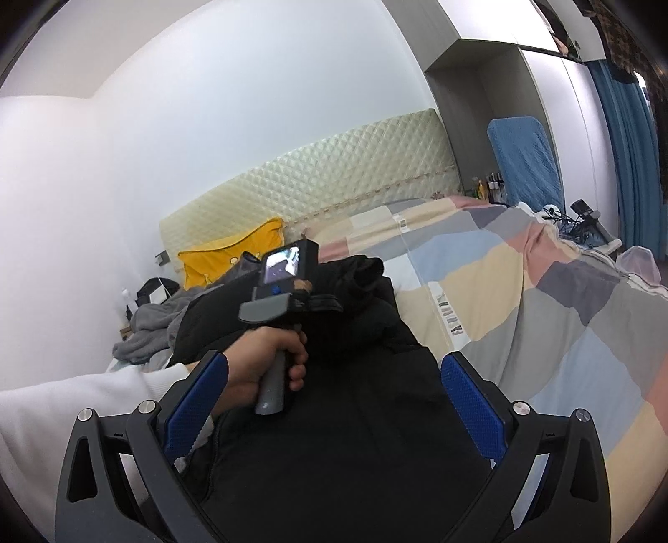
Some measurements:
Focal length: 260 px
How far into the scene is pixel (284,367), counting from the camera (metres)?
0.264 m
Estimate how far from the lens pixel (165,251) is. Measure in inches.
57.5 in
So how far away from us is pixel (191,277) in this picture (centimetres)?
122.0 cm
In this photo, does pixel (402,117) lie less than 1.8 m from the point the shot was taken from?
yes
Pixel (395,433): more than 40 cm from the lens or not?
no
